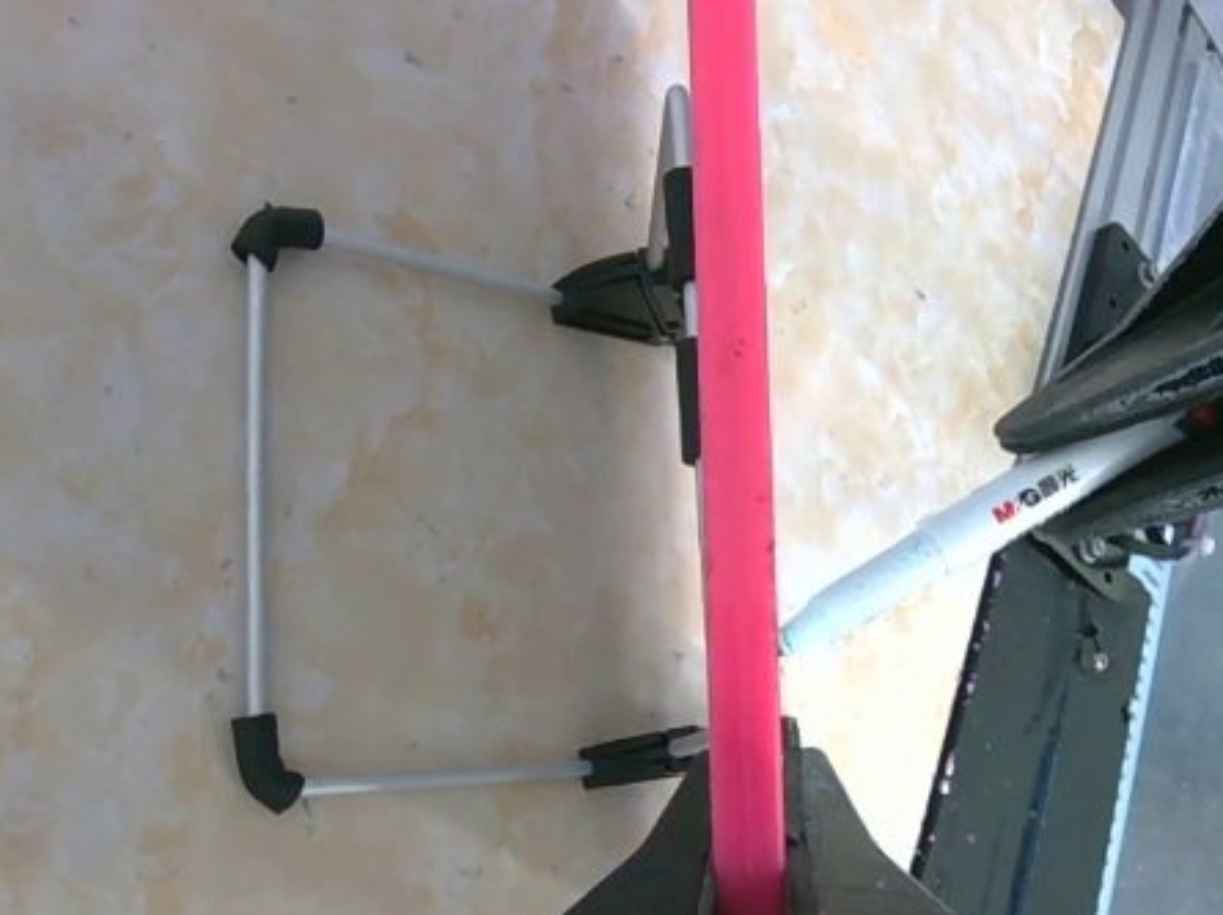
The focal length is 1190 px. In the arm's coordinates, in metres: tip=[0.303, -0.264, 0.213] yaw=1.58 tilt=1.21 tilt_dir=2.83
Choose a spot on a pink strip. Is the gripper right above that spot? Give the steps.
Pink strip: pixel (746, 754)
Going straight down, the gripper lands at: (249, 830)
Offset right in the picture: about -0.030 m (measured in the arm's xy plane; from this camera angle, the point appears right of the landing spot)
Offset up in the picture: about -0.002 m
Picture right, in the arm's axes = (cos(yaw), sin(yaw)) = (cos(1.58), sin(1.58)) = (-0.009, 1.000)
Picture up, in the arm's axes = (-sin(yaw), cos(yaw)) = (-1.000, -0.009)
Move = offset right * picture right + offset up * picture up = -0.030 * (-0.009, 1.000) + (-0.002) * (-1.000, -0.009) = (0.002, -0.030) m
Target = tip + move = (0.303, -0.264) + (0.002, -0.030) = (0.305, -0.294) m
Length of the move = sqrt(0.002^2 + (-0.030)^2) = 0.030 m
Lined up (within 0.02 m)? 0.030 >= 0.02, so no
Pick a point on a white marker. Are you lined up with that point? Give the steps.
White marker: pixel (957, 539)
Going straight down, the gripper lands at: (249, 830)
Offset right in the picture: about 0.042 m
Offset up in the picture: about 0.041 m
Picture right, in the arm's axes = (cos(yaw), sin(yaw)) = (cos(1.58), sin(1.58)) = (-0.009, 1.000)
Picture up, in the arm's axes = (-sin(yaw), cos(yaw)) = (-1.000, -0.009)
Move = offset right * picture right + offset up * picture up = 0.042 * (-0.009, 1.000) + 0.041 * (-1.000, -0.009) = (-0.041, 0.042) m
Target = tip + move = (0.303, -0.264) + (-0.041, 0.042) = (0.262, -0.222) m
Length of the move = sqrt((-0.041)^2 + 0.042^2) = 0.059 m
Lined up (within 0.02 m)? 0.059 >= 0.02, so no
